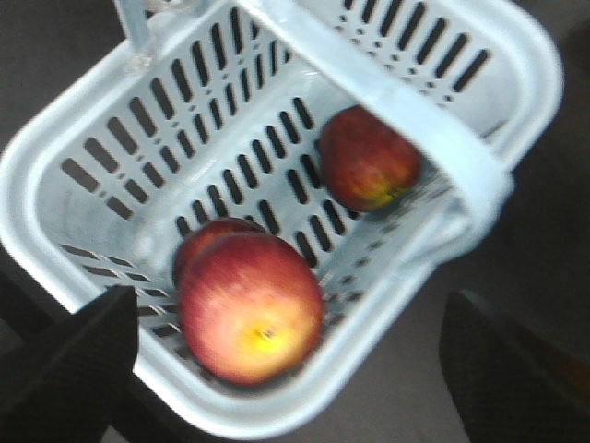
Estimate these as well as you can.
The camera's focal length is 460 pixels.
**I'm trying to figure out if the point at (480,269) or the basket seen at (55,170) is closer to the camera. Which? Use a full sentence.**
Out of the point at (480,269) and the basket seen at (55,170), closest to the camera is the basket seen at (55,170).

